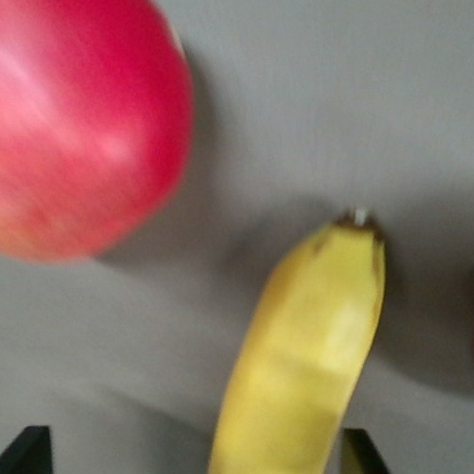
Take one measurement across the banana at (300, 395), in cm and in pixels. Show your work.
Real size: about 3.6 cm
Opposite edges: (230, 377), (345, 408)
Size in the image = sqrt((345 - 230)^2 + (408 - 377)^2) = 119 px
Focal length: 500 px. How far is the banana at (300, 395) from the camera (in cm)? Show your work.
Depth = focal length * real size / size in the image = 500 * 3.6 / 119 = 15.1 cm
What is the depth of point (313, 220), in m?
0.172
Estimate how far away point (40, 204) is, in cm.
11.2
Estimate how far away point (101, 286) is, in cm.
18.2
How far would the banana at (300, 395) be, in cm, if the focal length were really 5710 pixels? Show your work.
Depth = focal length * real size / size in the image = 5710 * 3.6 / 119 = 172.7 cm
